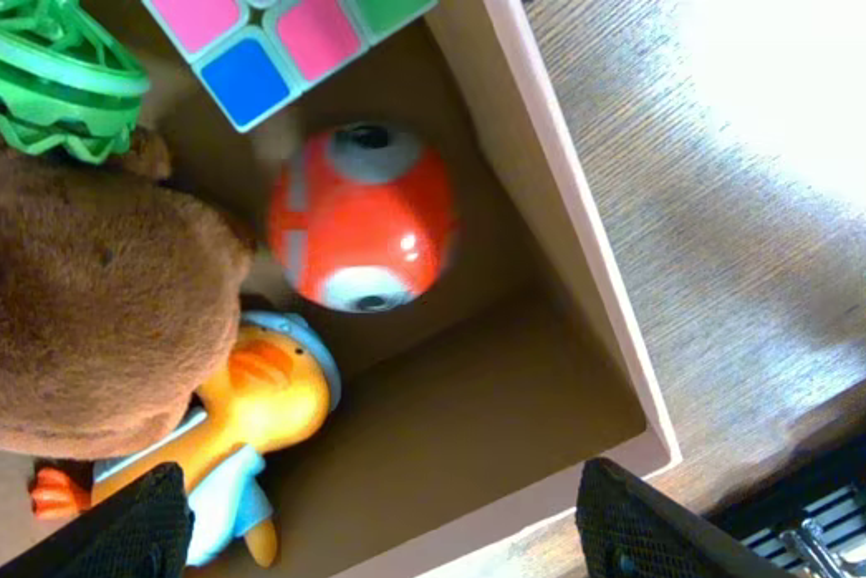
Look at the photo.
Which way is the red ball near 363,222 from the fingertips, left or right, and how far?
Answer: left 0.7 cm
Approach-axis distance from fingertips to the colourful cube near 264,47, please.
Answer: 6.2 cm
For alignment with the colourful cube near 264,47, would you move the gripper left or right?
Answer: left
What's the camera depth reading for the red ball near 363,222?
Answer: 15.2 cm
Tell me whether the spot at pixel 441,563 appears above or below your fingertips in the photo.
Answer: below
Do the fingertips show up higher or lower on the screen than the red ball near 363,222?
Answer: lower
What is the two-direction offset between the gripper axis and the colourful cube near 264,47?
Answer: left 2.7 cm; up 7.0 cm
